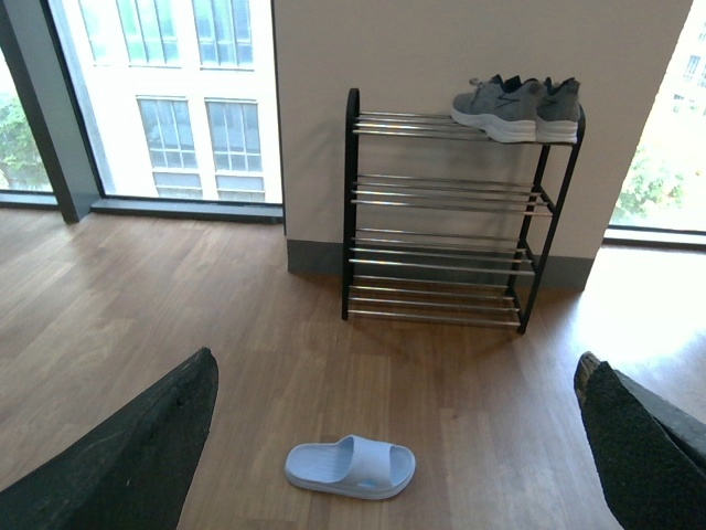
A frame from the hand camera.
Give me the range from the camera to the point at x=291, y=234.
4.0 feet

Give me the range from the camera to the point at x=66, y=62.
4.8 feet

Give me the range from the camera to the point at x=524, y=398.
2.9 feet

